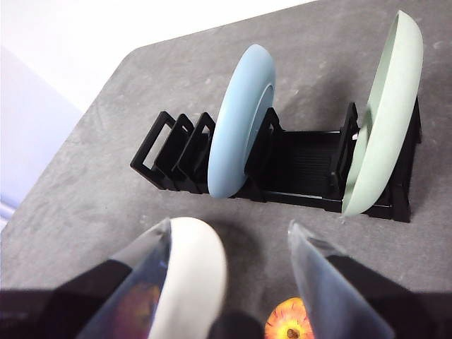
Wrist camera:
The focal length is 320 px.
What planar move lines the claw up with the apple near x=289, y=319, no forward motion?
2.1 inches right, then 6.3 inches down.
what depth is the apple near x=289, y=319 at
11.4 inches.
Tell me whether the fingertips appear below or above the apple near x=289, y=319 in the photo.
Above.
